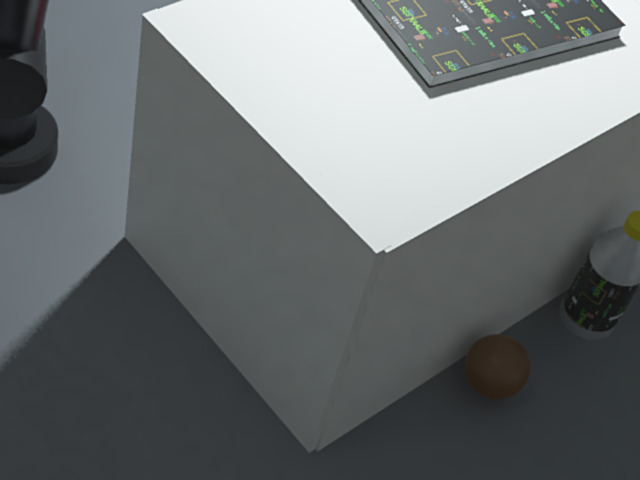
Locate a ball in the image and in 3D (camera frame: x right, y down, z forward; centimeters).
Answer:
[497,366], at (17.6, 12.5, 116.8)

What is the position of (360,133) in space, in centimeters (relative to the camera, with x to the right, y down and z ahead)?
(3.4, -9.0, 99.0)

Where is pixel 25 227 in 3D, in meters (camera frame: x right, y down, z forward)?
(-0.313, -0.013, 1.251)

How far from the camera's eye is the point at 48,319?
118.1 cm

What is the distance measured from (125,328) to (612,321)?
51.8 cm

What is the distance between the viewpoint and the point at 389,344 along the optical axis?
106.1 cm

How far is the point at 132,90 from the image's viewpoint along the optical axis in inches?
55.62

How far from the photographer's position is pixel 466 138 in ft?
3.313

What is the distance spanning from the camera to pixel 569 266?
127.2cm

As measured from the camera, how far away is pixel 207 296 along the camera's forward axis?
116.9 cm

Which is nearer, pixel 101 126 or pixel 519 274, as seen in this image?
pixel 519 274

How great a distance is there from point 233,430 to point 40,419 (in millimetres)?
182

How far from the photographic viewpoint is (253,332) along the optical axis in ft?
3.685

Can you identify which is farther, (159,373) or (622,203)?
(622,203)

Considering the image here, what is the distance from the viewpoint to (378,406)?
116.7 centimetres

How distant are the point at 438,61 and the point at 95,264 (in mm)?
431

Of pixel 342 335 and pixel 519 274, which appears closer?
pixel 342 335

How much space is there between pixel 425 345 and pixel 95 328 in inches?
13.05
